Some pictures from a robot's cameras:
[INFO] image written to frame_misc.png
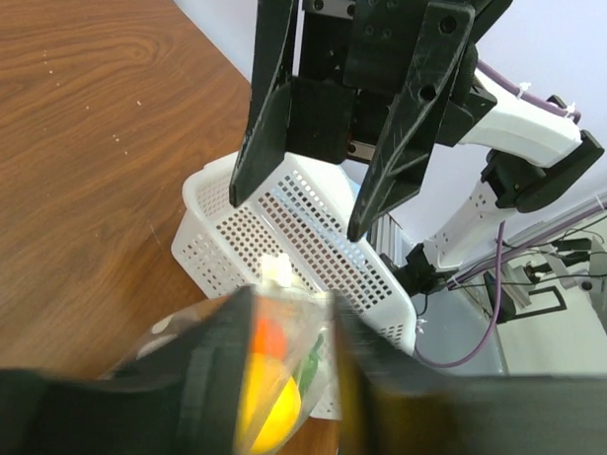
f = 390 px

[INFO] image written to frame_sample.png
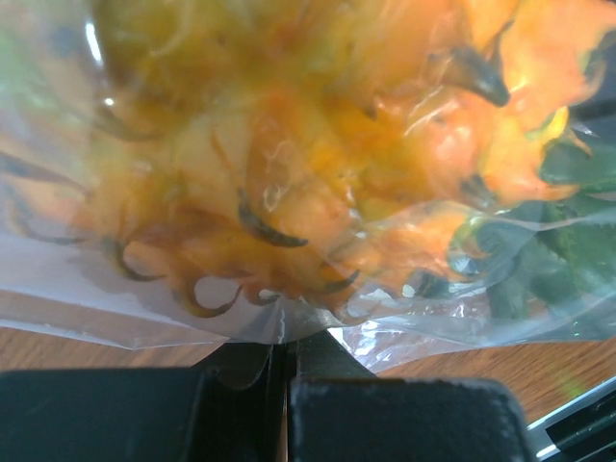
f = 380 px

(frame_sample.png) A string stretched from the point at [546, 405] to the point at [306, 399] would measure twenty-eight centimetres.
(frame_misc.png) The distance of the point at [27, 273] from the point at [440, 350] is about seventy-eight centimetres.
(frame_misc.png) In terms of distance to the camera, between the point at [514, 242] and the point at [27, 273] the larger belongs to the point at [514, 242].
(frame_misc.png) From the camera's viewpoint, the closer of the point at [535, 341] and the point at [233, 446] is the point at [233, 446].
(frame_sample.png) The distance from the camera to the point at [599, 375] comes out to twenty-three centimetres.
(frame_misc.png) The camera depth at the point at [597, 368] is two hundred twenty-nine centimetres.
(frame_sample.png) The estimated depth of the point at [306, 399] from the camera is three centimetres.
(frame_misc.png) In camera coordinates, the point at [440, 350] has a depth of eighty-four centimetres.
